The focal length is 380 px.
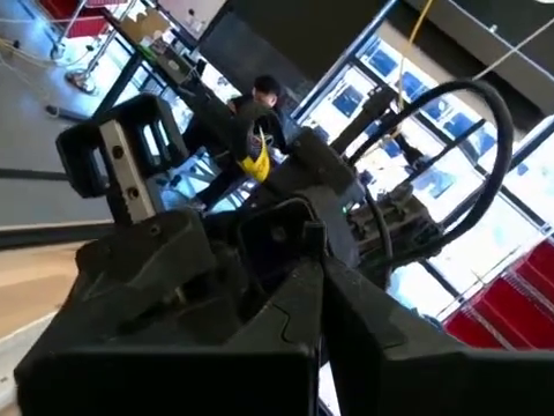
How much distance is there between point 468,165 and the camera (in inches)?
123.19

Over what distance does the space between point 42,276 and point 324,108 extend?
3206 millimetres

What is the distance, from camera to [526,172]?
2.84 m

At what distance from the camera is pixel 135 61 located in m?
2.61

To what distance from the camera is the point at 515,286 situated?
2.46 m

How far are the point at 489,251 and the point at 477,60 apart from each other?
1.49 metres

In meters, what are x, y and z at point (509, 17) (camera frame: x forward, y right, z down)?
(2.720, 1.698, -1.386)

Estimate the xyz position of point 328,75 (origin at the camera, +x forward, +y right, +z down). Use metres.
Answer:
(3.232, 0.442, -1.139)

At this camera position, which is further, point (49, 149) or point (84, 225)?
point (49, 149)

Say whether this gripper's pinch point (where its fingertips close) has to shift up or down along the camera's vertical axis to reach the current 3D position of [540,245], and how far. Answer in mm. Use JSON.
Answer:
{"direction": "down", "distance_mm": 232}

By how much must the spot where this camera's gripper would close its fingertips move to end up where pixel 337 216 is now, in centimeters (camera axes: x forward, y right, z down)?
(15.0, 3.2, -1.4)

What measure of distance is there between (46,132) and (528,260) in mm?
3257

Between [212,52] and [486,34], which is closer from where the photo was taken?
[486,34]

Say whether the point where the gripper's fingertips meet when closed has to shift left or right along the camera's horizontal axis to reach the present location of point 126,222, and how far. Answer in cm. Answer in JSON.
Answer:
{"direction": "left", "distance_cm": 8.6}

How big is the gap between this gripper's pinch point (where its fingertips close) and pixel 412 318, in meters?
0.04

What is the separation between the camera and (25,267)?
506 millimetres

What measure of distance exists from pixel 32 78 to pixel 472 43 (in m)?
3.32

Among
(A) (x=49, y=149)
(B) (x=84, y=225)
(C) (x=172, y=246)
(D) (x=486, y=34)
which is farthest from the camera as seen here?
(D) (x=486, y=34)

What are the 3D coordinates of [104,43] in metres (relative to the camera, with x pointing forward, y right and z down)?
(3.178, -1.475, -1.405)

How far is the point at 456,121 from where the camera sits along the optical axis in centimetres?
307.1

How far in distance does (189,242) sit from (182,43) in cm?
371.0

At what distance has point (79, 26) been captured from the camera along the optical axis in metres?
3.02

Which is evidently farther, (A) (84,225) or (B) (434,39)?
(B) (434,39)

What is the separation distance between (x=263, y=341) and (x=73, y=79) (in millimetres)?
3769

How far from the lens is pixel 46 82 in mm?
2882

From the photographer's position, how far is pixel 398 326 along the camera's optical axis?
0.07 m

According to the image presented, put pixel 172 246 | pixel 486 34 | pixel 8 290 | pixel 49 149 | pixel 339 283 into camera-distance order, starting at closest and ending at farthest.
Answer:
pixel 339 283, pixel 172 246, pixel 8 290, pixel 49 149, pixel 486 34
